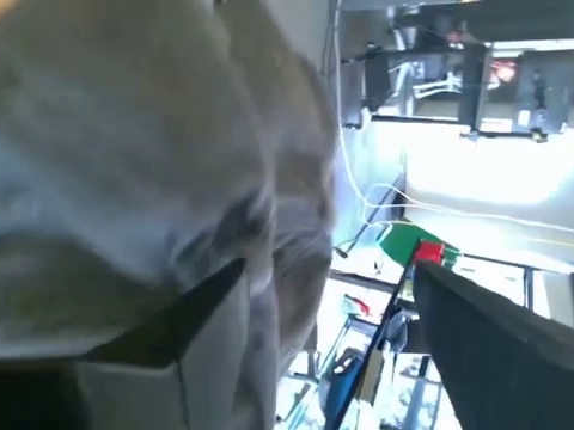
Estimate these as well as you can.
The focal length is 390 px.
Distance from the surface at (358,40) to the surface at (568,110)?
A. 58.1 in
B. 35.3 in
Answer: A
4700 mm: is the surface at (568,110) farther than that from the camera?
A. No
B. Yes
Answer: A
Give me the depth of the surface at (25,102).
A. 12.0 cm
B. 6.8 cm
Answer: A
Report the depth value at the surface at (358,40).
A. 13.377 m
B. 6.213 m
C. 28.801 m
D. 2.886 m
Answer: D
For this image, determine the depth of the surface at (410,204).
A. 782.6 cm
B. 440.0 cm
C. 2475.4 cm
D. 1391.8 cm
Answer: B
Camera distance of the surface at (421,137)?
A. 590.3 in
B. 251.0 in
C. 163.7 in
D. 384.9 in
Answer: C
